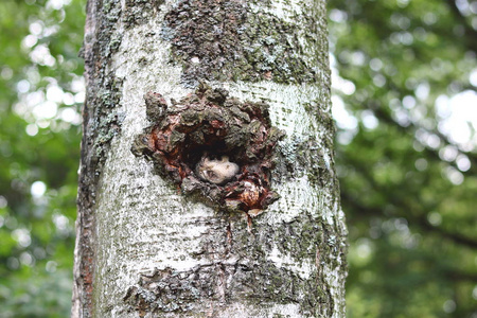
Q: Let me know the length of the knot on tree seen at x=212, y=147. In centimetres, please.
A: 15.0
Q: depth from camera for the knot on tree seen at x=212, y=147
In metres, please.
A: 0.814
